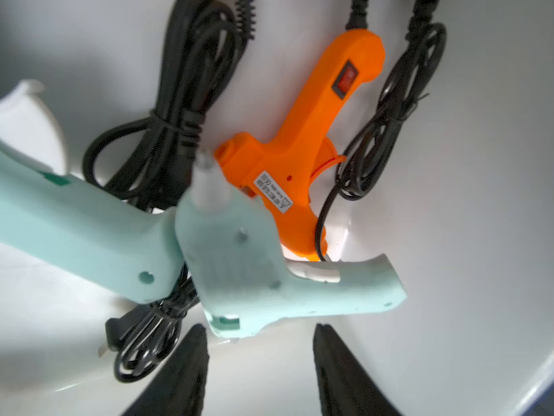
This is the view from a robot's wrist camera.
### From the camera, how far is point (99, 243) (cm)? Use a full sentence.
The distance from the camera to point (99, 243) is 7.0 centimeters.

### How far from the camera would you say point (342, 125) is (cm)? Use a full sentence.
Measured from the camera, point (342, 125) is 15.4 centimeters away.

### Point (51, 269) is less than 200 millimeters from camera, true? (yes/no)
Yes.

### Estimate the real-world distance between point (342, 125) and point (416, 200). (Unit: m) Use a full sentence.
Point (342, 125) and point (416, 200) sit about 0.071 meters from each other.

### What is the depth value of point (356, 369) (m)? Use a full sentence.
Seen from the camera, point (356, 369) lies at a depth of 0.071 meters.

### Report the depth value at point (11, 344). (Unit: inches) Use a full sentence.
The estimated depth of point (11, 344) from the camera is 4.8 inches.

